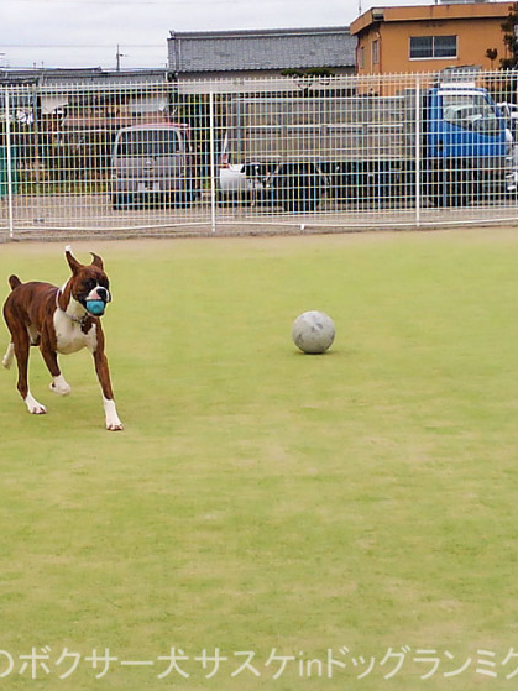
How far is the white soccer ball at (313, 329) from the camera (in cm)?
865.6
